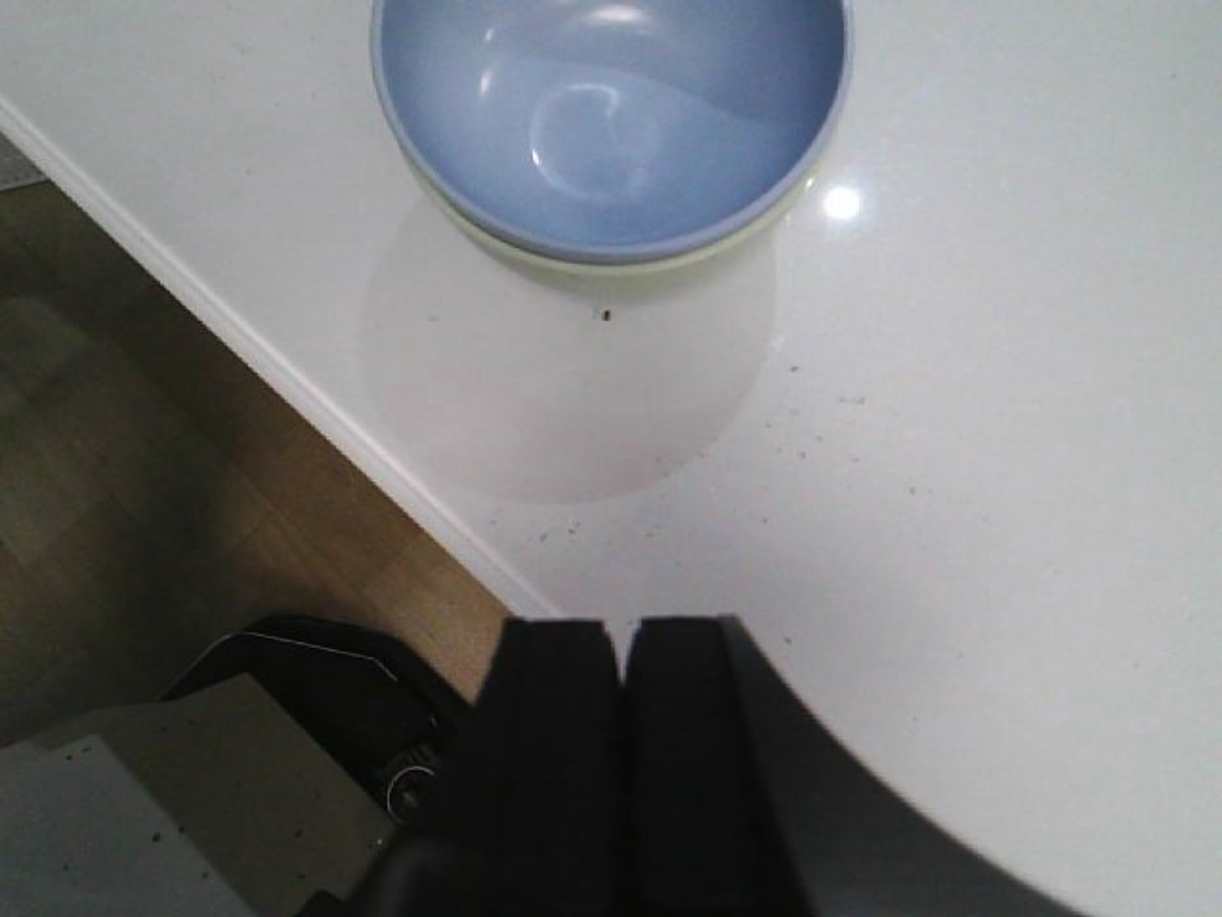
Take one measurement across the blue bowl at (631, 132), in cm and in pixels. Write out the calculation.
Physical span ≈ 12.2 cm
Edges: (394, 131), (825, 131)
Apparent span = 825 − 394 = 431 px
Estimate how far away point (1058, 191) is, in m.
0.332
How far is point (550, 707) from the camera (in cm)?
9.2
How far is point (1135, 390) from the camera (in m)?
0.308
